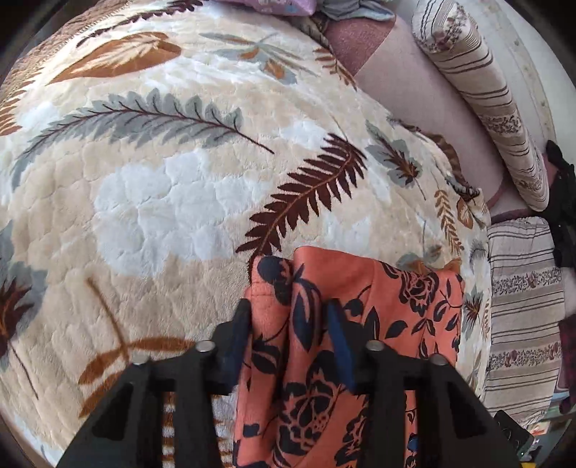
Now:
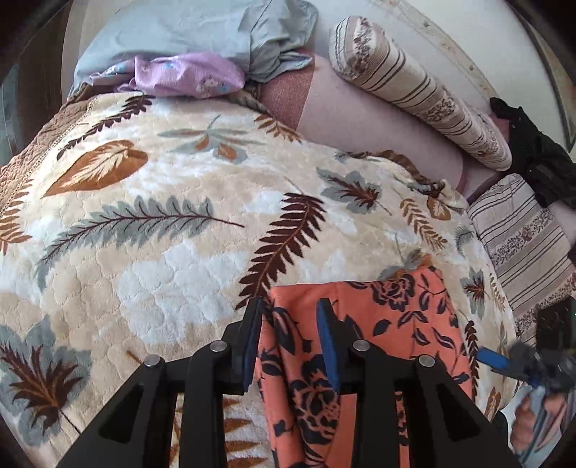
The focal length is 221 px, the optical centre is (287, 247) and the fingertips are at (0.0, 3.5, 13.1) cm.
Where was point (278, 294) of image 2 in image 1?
[308, 258]
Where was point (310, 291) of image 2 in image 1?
[347, 265]
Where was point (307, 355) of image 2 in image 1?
[317, 349]
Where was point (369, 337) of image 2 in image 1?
[383, 338]
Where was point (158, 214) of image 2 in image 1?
[173, 112]
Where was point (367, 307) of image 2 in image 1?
[391, 301]
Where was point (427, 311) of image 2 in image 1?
[437, 323]
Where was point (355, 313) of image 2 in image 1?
[380, 304]
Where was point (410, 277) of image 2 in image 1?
[437, 278]
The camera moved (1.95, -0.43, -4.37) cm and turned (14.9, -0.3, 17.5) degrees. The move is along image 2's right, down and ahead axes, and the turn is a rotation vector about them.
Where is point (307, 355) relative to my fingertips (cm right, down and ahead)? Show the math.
Match in image 1: (317, 349)
Lens distortion: small
With the camera's turn undone = (317, 349) rotated by (-14.9, 0.3, -17.5) degrees = (367, 412)
Parallax in x = 367 - 307 = 60 px
Pixels from centre = 367 - 287 = 80 px
Depth = (focal length * move right - pixels from centre * move ahead) / parallax = (221 * 1.95 - 80 * (-4.37)) / 60 = (430.95 - (-349.6)) / 60 = 780.55 / 60 = 13.0 cm
Right of the camera: about 1.3 cm
Down from the camera: about 6.9 cm
From the fingertips = (right, down, depth) - fingertips = (1.3, 6.9, 13.0) - (0.0, 3.5, 13.1) = (1.3, 3.4, -0.1) cm
Between the fingers? no
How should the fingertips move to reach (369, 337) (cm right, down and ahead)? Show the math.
Match in image 1: (383, 338)
Lens distortion: large, but it has little effect on this depth
With the camera's turn undone = (383, 338) rotated by (-14.9, 0.3, -17.5) degrees = (433, 374)
Parallax in x = 433 - 369 = 64 px
Pixels from centre = 433 - 287 = 146 px
Depth = (focal length * move right - pixels from centre * move ahead) / parallax = (221 * 1.95 - 146 * (-4.37)) / 64 = (430.95 - (-638.02)) / 64 = 1068.97 / 64 = 16.7 cm
Right of the camera: about 7.0 cm
Down from the camera: about 7.6 cm
From the fingertips = (right, down, depth) - fingertips = (7.0, 7.6, 16.7) - (0.0, 3.5, 13.1) = (7.0, 4.1, 3.6) cm
Between the fingers? no
